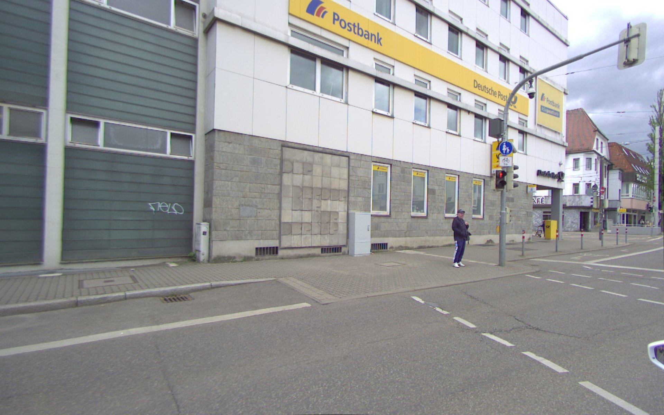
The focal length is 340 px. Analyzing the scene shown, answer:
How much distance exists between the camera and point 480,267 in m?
9.45

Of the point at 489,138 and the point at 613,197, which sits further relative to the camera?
the point at 613,197

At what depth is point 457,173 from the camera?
1622 centimetres

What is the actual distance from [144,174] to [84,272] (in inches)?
114

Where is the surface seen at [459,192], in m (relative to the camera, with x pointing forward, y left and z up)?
(16.27, -5.95, 0.79)

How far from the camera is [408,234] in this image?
14147 mm

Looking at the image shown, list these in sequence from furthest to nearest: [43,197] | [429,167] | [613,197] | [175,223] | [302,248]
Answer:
[613,197] → [429,167] → [302,248] → [175,223] → [43,197]

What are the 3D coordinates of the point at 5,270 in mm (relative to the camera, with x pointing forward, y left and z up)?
(7238, 6998, -1233)

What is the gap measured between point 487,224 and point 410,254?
330 inches

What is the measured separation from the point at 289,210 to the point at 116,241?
4.67 m

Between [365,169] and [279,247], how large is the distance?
4312 millimetres

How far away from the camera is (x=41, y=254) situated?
7.73 m

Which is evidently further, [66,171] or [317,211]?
[317,211]

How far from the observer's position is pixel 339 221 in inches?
466

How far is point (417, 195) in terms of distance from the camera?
14.7 meters

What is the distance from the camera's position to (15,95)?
753 cm

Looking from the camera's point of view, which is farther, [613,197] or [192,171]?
[613,197]

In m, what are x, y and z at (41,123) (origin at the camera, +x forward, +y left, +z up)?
(7.74, 6.66, 1.88)

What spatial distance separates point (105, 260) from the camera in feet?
27.8

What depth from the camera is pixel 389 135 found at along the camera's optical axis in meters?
13.4

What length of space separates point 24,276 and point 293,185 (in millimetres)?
6562

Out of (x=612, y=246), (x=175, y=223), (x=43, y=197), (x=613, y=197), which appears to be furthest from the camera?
(x=613, y=197)

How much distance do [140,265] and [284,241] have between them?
12.8 ft
